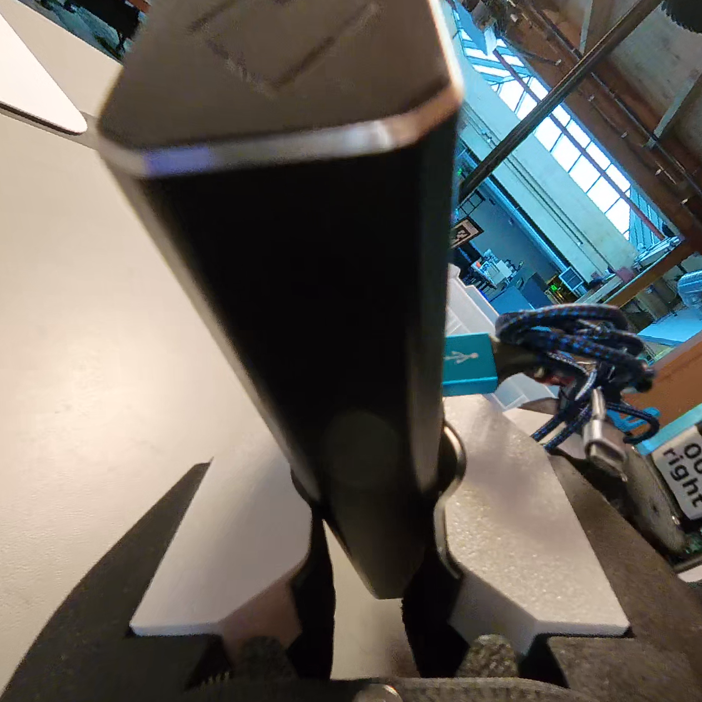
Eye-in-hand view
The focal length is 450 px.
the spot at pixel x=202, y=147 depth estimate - 3.4 cm
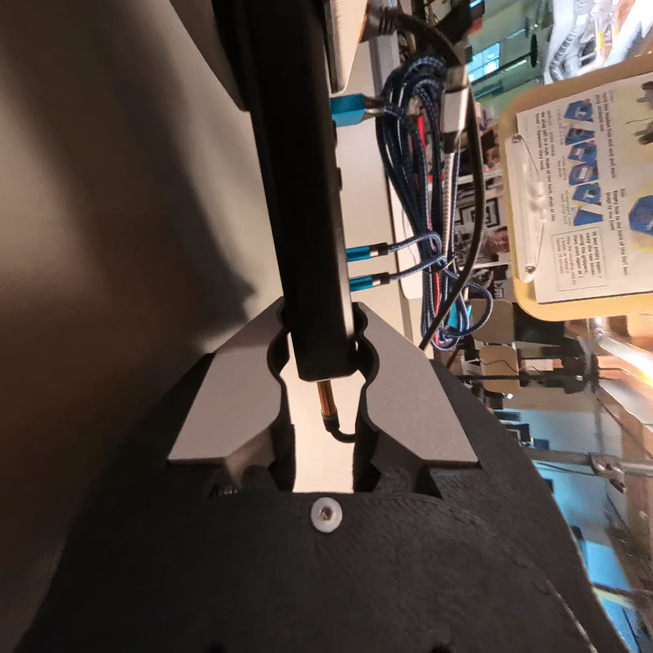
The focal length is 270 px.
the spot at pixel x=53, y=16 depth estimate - 8.6 cm
